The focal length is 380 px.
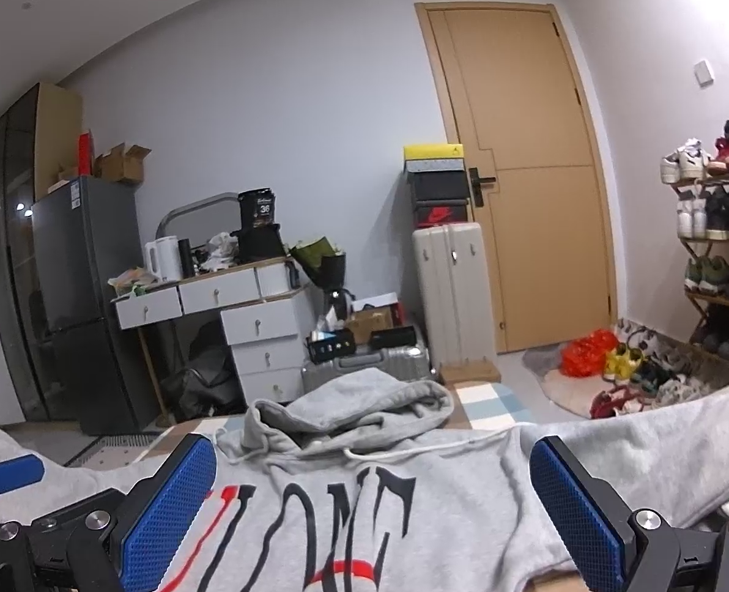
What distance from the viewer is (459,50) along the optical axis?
1.64 meters

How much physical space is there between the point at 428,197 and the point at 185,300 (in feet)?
3.47

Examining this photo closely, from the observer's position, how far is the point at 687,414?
0.865ft

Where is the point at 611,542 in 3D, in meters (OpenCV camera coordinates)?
(0.054, 0.053, 0.056)

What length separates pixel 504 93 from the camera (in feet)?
5.43

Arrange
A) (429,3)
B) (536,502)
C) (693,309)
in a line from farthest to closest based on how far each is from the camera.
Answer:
(429,3) > (693,309) > (536,502)

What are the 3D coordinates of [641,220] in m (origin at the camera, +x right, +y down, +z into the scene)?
(1.339, -0.399, 1.459)

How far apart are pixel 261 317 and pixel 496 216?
1.19 metres

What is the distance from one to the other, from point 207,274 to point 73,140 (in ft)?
4.95

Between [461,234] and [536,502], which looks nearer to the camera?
[536,502]

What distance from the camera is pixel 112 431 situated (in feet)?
4.90

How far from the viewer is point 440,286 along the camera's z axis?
54.53 inches

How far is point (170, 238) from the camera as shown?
1431 millimetres

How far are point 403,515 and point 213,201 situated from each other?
1.79 metres

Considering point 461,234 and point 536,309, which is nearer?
point 461,234

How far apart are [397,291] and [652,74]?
162.6 cm

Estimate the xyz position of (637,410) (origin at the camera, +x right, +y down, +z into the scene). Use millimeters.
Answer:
(798, 316, 859)

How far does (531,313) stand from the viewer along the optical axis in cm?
181.2

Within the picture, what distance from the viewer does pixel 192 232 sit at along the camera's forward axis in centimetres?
178.7

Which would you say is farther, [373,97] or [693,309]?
[373,97]

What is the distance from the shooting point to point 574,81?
5.263 feet

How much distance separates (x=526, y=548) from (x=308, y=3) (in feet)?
7.70

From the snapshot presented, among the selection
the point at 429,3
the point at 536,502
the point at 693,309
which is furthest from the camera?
the point at 429,3
